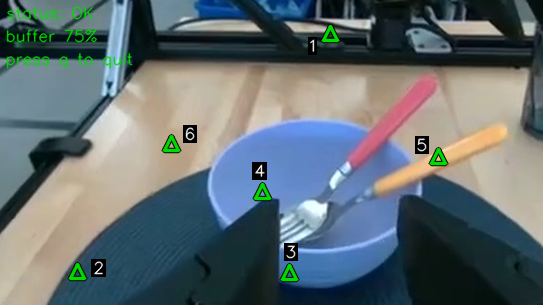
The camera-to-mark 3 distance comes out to 29.2cm.
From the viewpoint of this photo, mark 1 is 70.6cm away.
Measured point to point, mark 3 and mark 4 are 10.3cm apart.
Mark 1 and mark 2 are 50.0cm apart.
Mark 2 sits 36.1cm from the camera.
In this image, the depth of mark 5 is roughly 30.9cm.
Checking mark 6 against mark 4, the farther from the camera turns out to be mark 6.
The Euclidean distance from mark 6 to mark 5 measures 29.7cm.
